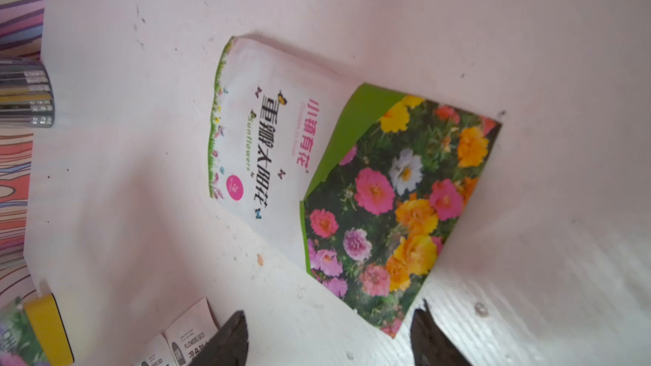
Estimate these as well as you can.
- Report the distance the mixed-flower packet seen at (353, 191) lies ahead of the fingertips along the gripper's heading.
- roughly 4.5 cm
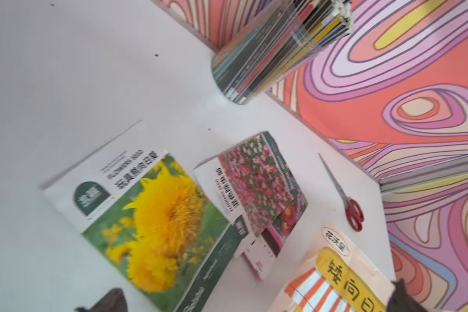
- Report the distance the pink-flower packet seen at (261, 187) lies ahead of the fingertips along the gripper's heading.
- roughly 26.4 cm
